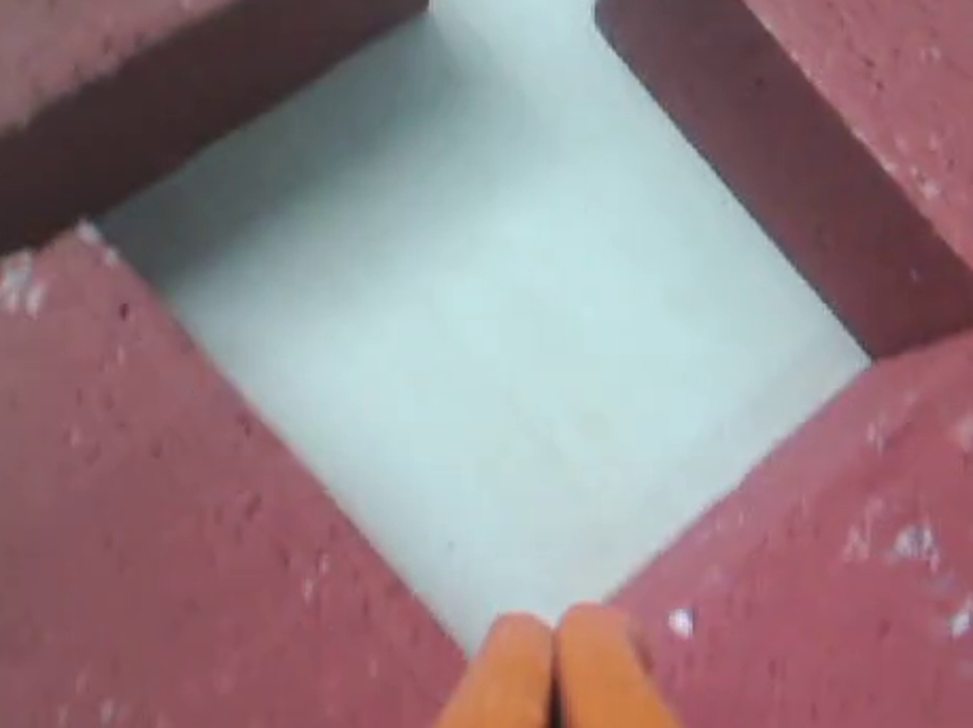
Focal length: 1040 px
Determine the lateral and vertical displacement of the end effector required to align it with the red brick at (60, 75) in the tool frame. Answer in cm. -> 8.1 centimeters left; 6.3 centimeters up.
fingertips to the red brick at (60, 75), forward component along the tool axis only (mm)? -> About 80 millimeters.
